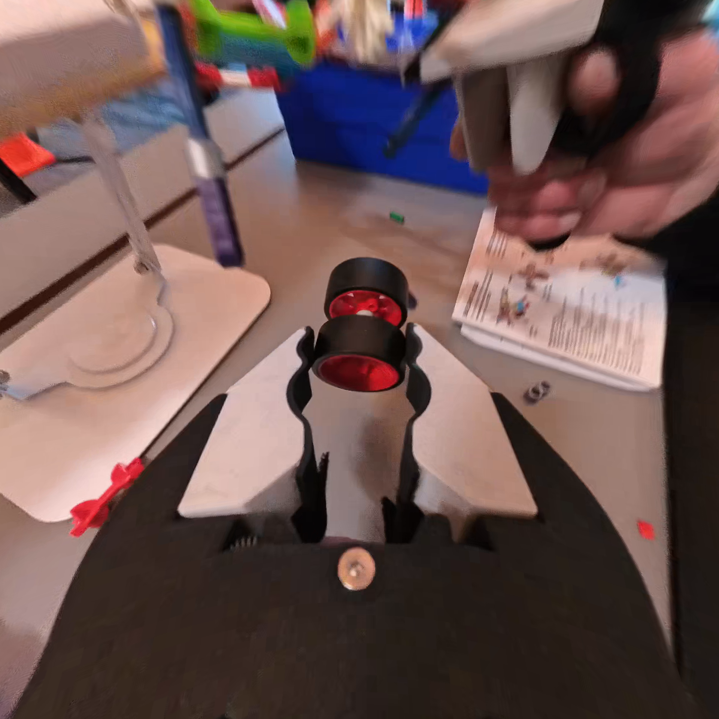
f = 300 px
### is pixel (387, 284) further away than 8 centimeters from cam
Return JSON.
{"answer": true}

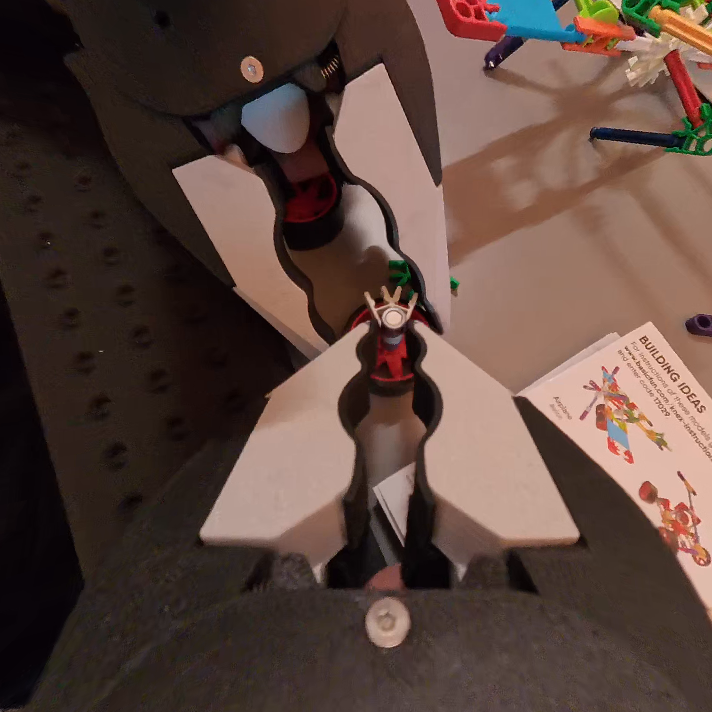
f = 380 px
### is pixel (235, 553) further away than 8.1 centimeters from cam
Return JSON.
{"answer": false}

